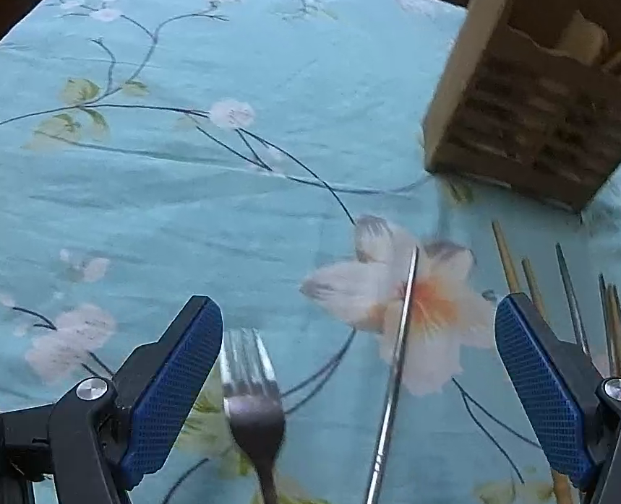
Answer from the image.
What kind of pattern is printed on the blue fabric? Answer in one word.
Floral

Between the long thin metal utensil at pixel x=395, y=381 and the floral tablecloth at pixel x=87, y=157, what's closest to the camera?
The long thin metal utensil.

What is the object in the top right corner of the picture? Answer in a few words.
A brown slotted holder

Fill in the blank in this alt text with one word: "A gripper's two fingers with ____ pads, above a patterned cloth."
Blue

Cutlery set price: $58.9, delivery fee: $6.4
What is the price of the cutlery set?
The cutlery set costs $58.9.

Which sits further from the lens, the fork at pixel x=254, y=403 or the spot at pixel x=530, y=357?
The fork at pixel x=254, y=403.

